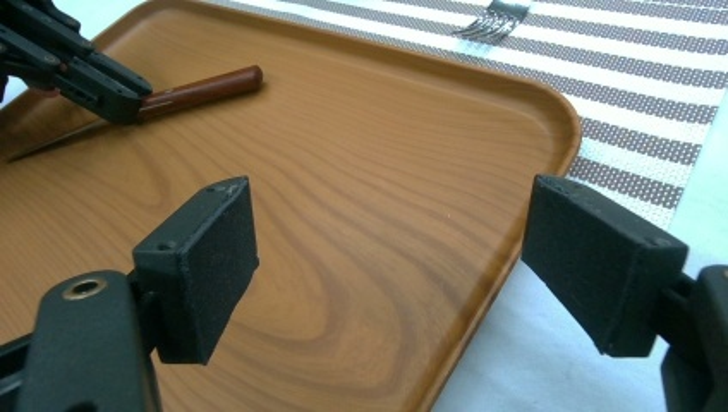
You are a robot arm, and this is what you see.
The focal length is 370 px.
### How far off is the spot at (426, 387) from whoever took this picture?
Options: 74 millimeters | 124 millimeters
124 millimeters

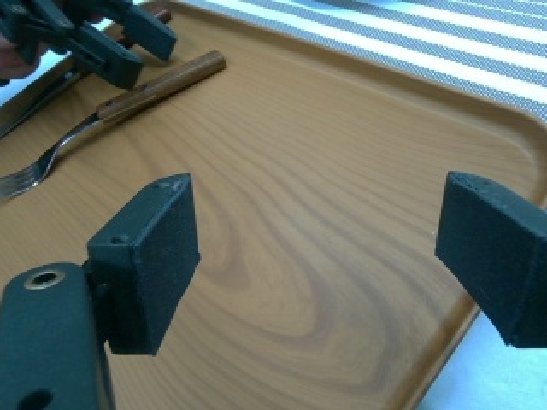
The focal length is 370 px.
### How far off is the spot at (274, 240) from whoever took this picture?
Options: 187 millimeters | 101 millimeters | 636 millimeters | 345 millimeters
187 millimeters

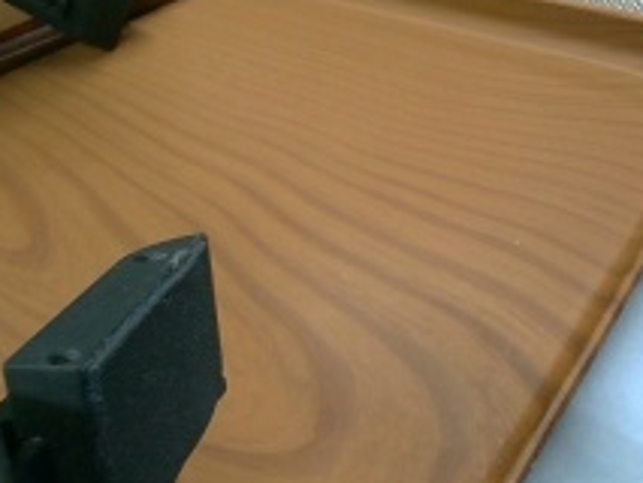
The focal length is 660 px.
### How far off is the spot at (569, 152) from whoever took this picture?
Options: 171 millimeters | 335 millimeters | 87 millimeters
171 millimeters

